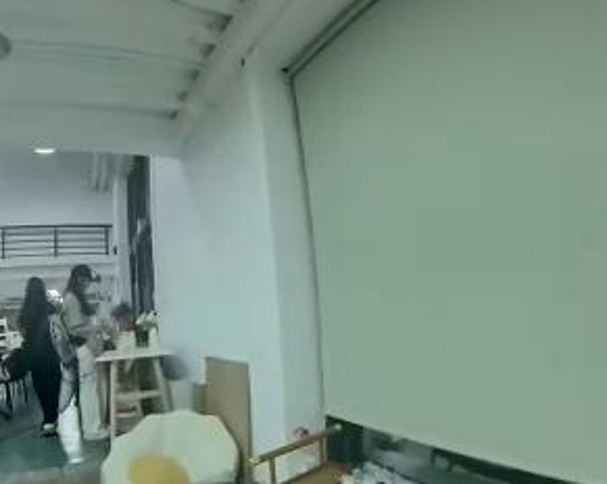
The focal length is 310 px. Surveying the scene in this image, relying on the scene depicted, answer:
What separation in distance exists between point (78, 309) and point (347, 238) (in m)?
2.189

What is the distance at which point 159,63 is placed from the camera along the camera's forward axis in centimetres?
198.4

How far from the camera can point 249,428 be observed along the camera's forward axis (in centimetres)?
155.6

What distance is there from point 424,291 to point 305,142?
3.240 ft

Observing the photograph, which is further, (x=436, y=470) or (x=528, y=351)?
(x=436, y=470)

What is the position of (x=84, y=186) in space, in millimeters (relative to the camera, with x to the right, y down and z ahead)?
(-4254, -1342, 5550)

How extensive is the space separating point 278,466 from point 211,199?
170.3cm

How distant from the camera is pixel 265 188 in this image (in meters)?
1.584

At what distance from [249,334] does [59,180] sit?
6.010m

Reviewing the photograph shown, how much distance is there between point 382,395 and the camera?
1188mm

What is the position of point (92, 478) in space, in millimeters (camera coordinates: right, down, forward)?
(-1406, 1547, 1417)

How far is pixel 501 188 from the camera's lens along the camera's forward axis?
95.4 centimetres

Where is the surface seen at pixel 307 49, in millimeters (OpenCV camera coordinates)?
(51, -1049, 1707)

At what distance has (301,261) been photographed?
157.2 cm

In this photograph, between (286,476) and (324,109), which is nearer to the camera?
(286,476)

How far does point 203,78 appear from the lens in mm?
2088

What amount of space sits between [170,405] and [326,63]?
2515mm

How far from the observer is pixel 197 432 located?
1674mm

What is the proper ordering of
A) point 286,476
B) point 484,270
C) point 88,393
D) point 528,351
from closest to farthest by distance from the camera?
point 528,351, point 484,270, point 286,476, point 88,393

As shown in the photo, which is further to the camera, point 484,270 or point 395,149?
point 395,149

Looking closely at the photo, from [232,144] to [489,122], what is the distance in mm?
1363

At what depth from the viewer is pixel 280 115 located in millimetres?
1740

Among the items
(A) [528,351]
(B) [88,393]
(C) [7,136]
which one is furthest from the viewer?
(B) [88,393]
